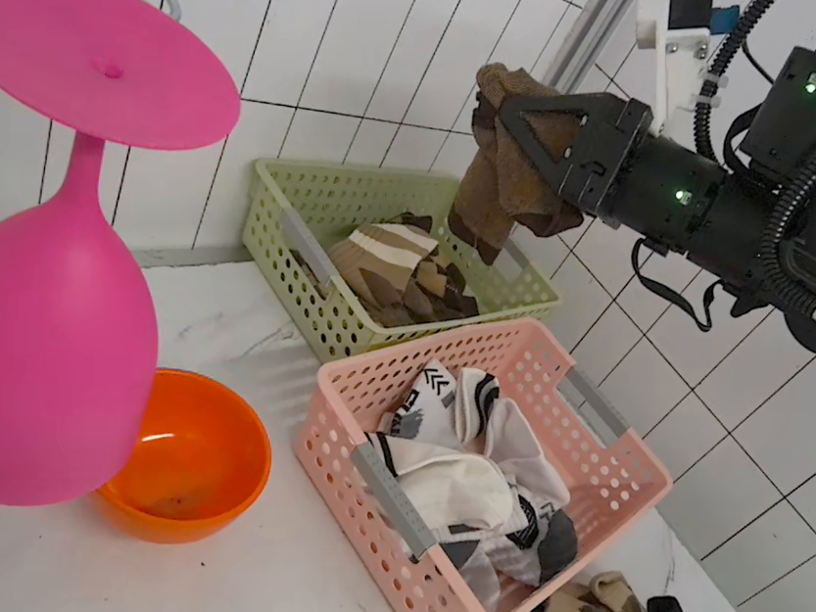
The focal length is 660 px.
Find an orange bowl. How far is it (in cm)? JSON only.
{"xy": [196, 472], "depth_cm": 43.9}
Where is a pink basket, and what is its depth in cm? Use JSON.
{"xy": [614, 477], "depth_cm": 63.4}
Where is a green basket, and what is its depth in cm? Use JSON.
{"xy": [281, 232], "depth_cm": 59.4}
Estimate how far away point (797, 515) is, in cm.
68.6
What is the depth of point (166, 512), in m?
0.417
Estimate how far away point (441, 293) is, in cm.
71.0
